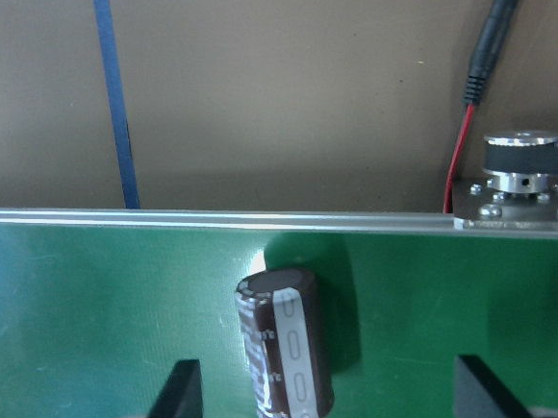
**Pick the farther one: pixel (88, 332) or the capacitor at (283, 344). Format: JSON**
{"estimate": "pixel (88, 332)"}

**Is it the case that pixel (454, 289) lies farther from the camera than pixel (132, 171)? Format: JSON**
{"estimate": false}

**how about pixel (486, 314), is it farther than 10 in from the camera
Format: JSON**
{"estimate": false}

